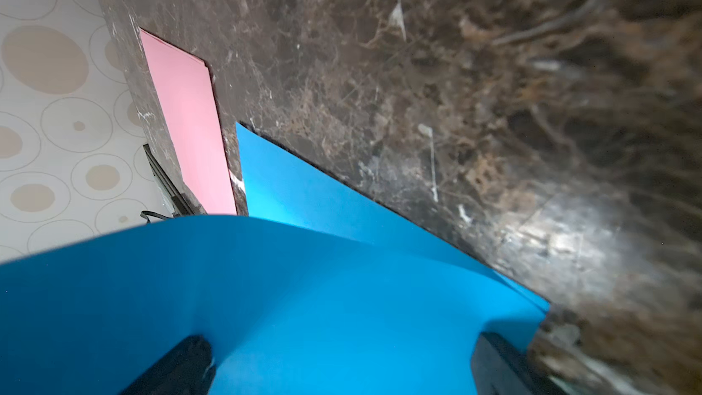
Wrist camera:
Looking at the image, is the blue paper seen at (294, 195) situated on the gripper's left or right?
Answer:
left
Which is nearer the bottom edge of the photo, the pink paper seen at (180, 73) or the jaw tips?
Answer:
the jaw tips
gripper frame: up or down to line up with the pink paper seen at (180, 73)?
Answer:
up
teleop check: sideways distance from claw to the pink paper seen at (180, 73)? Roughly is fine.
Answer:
left 15 cm
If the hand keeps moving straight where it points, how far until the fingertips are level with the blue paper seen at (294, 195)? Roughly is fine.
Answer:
8 cm
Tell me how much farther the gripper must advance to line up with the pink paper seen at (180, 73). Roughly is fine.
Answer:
20 cm
